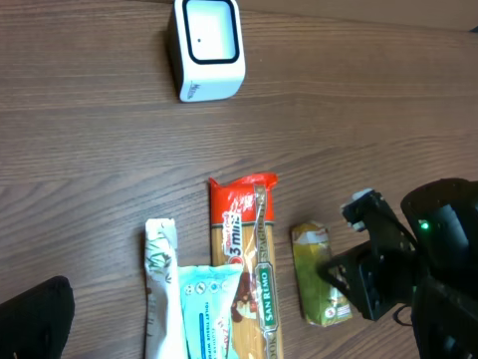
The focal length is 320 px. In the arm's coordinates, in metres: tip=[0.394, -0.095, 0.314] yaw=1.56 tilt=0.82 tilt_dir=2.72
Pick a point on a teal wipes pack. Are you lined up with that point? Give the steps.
Teal wipes pack: pixel (208, 282)
Going straight down, the gripper lands at: (129, 276)
Gap right in the image ≈ 0.086 m
Gap up in the image ≈ -0.006 m
Image right, in the arm's axes = (cos(yaw), sin(yaw)) = (cos(1.56), sin(1.56)) = (0.011, 1.000)
Image up, in the arm's axes = (-sin(yaw), cos(yaw)) = (-1.000, 0.011)
Move = gap right × image right + gap up × image up = 0.086 × (0.011, 1.000) + (-0.006) × (-1.000, 0.011) = (0.007, 0.086) m
Target = tip + move = (0.394, -0.095) + (0.007, 0.086) = (0.401, -0.009) m
Length of the move = √(0.007² + 0.086²) = 0.086 m
Lined up (within 0.02 m)? 0.086 ≥ 0.02, so no
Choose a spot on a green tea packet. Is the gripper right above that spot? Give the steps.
Green tea packet: pixel (326, 305)
Going straight down, the gripper lands at: (129, 276)
Gap right in the image ≈ 0.241 m
Gap up in the image ≈ -0.035 m
Image right, in the arm's axes = (cos(yaw), sin(yaw)) = (cos(1.56), sin(1.56)) = (0.011, 1.000)
Image up, in the arm's axes = (-sin(yaw), cos(yaw)) = (-1.000, 0.011)
Move = gap right × image right + gap up × image up = 0.241 × (0.011, 1.000) + (-0.035) × (-1.000, 0.011) = (0.038, 0.241) m
Target = tip + move = (0.394, -0.095) + (0.038, 0.241) = (0.432, 0.146) m
Length of the move = √(0.038² + 0.241²) = 0.244 m
Lined up (within 0.02 m)? 0.244 ≥ 0.02, so no
